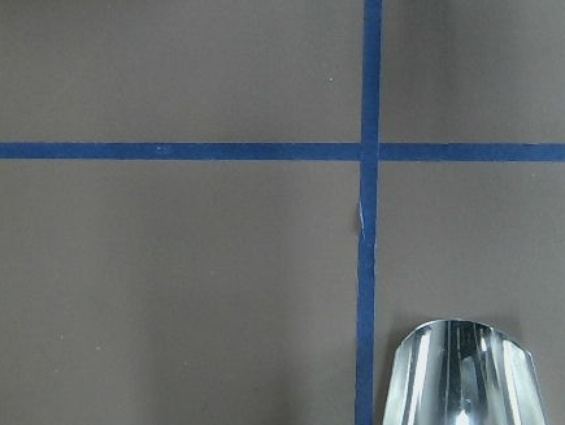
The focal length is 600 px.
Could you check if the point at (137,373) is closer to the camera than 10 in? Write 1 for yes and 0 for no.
0
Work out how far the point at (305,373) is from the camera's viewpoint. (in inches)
13.5
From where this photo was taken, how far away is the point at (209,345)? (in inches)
13.7
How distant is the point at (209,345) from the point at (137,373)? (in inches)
1.9
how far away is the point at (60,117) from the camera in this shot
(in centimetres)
36.4
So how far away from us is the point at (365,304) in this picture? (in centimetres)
33.9
